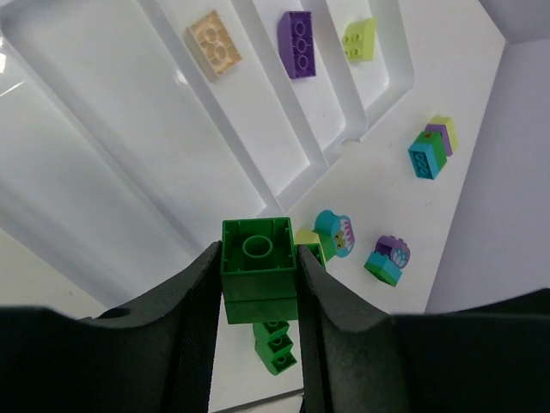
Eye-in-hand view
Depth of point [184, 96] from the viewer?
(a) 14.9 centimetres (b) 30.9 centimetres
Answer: (b) 30.9 centimetres
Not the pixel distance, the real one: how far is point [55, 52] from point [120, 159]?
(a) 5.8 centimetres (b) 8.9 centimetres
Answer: (b) 8.9 centimetres
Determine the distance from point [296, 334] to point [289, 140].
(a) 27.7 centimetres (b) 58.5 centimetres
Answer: (a) 27.7 centimetres
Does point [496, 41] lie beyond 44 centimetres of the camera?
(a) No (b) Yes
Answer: (b) Yes
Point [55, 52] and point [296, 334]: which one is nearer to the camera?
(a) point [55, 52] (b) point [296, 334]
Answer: (a) point [55, 52]
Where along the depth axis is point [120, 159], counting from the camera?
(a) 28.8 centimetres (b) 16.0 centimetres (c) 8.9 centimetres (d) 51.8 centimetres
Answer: (a) 28.8 centimetres
